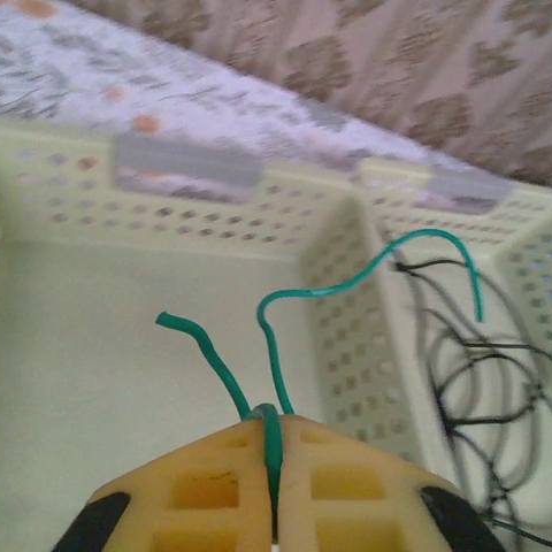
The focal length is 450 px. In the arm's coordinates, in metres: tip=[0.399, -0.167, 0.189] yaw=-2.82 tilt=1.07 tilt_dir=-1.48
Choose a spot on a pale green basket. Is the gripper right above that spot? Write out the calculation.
Pale green basket: pixel (40, 382)
Spot straight below the gripper: (148, 512)
Offset right in the picture: about -0.064 m
Offset up in the picture: about 0.059 m
Picture right, in the arm's axes = (cos(yaw), sin(yaw)) = (cos(-2.82), sin(-2.82)) = (-0.949, -0.316)
Picture up, in the arm's axes = (-sin(yaw), cos(yaw)) = (0.316, -0.949)
Move = offset right * picture right + offset up * picture up = -0.064 * (-0.949, -0.316) + 0.059 * (0.316, -0.949) = (0.079, -0.036) m
New position = tip + move = (0.399, -0.167) + (0.079, -0.036) = (0.478, -0.203) m
Distance to move = sqrt(0.079^2 + (-0.036)^2) = 0.087 m
Lined up (within 0.02 m)? 0.087 >= 0.02, so no
